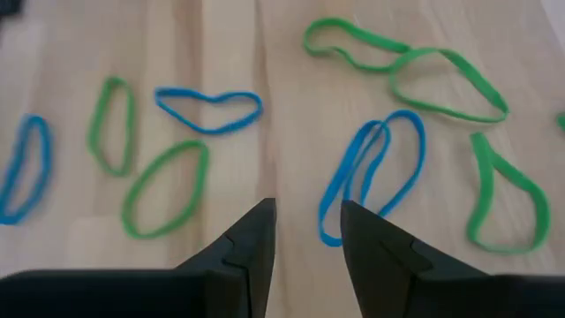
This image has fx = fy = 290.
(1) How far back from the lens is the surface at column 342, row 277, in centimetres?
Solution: 15.7 centimetres
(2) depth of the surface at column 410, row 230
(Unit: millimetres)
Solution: 159 millimetres
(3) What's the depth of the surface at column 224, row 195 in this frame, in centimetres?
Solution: 17.8 centimetres
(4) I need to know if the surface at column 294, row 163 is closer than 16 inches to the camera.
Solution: yes
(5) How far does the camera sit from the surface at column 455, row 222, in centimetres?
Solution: 15.7 centimetres
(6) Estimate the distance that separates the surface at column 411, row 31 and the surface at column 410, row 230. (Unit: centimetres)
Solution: 13.4 centimetres
